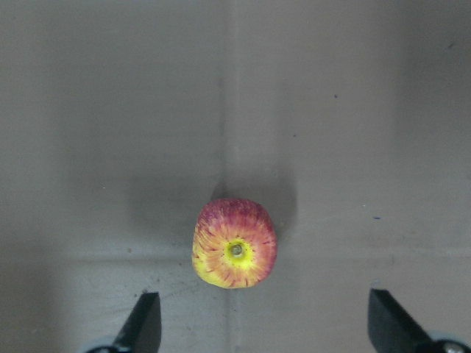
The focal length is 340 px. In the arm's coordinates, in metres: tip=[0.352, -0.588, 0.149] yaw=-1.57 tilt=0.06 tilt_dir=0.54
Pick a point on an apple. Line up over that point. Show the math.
Apple: at (234, 243)
Spot straight below the gripper: (258, 253)
Offset right in the image: about -0.017 m
Offset up in the image: about 0.007 m
Image right, in the arm's axes = (cos(yaw), sin(yaw)) = (cos(-1.57), sin(-1.57)) = (0.001, -1.000)
Image up, in the arm's axes = (-sin(yaw), cos(yaw)) = (1.000, 0.001)
Move = offset right * image right + offset up * image up = -0.017 * (0.001, -1.000) + 0.007 * (1.000, 0.001) = (0.007, 0.017) m
Goal = tip + move = (0.352, -0.588) + (0.007, 0.017) = (0.359, -0.571) m
Distance to move = sqrt(0.007^2 + 0.017^2) = 0.018 m
Lined up before moving (within 0.02 m)? 0.018 < 0.02, so yes
